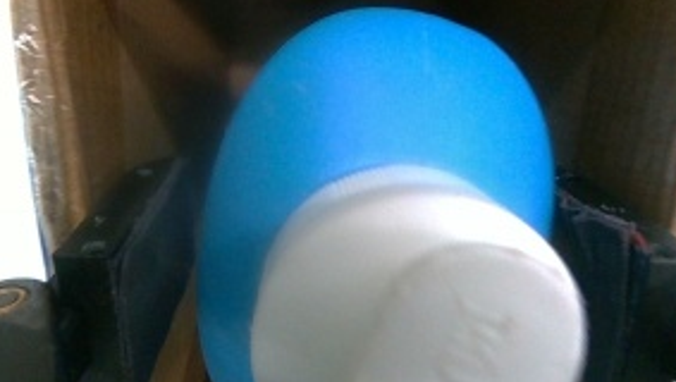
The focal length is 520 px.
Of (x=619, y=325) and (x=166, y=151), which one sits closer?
(x=619, y=325)

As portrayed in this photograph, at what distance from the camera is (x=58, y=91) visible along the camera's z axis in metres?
0.073

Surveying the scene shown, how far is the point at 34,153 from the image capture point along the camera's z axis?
0.242 feet

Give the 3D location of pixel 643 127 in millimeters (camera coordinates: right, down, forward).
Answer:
(50, -11, 88)

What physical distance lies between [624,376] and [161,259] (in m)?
0.067

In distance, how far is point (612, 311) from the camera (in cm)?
7.4

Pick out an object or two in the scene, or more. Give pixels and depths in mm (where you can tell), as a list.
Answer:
- blue bottle [388,132]: 67 mm
- white cap [416,311]
- open cardboard box [87,51]: 81 mm

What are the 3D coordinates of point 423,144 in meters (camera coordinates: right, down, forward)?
(0.011, -0.006, 0.067)

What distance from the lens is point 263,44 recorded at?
0.761 ft

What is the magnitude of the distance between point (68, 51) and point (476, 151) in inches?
2.41

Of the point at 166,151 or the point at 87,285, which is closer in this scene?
the point at 87,285

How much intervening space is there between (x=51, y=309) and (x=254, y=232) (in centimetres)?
2.7

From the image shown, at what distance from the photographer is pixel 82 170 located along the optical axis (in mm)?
69

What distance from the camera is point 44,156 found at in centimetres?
7.4

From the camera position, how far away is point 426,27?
7.0 cm

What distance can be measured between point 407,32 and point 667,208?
42 millimetres

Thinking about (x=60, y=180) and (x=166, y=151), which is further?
(x=166, y=151)

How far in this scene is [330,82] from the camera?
67mm
